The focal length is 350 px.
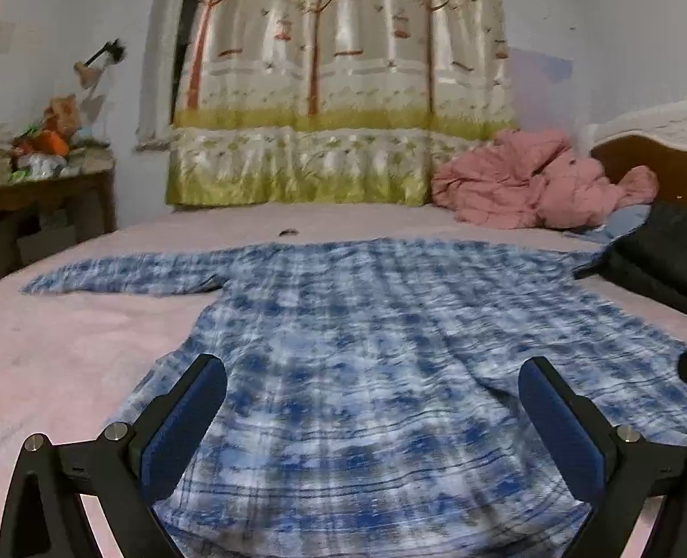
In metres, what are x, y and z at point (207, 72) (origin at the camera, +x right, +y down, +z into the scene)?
(-0.597, -0.860, 1.202)

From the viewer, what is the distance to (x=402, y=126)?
4.230 feet

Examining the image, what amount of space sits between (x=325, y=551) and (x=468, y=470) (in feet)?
0.289

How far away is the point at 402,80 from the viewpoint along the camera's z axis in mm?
1219

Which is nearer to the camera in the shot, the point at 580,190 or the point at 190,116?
the point at 580,190

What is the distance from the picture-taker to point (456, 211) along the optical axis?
3.935 feet

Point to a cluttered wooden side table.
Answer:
[23,197]

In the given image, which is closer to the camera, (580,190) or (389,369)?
(389,369)

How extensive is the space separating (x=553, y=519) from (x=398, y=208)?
128.4 cm

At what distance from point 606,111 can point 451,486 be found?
5.873 ft

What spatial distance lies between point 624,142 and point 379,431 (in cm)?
158.3

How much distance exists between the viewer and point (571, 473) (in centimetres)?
6.2

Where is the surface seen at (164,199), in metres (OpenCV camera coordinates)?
(-0.791, -0.336, 1.351)

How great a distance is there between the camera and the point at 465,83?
4.176ft

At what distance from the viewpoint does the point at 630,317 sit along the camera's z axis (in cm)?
32.9

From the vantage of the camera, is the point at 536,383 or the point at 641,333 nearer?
the point at 536,383

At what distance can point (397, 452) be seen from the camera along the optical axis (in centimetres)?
18.0

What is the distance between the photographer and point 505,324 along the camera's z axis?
0.357 m
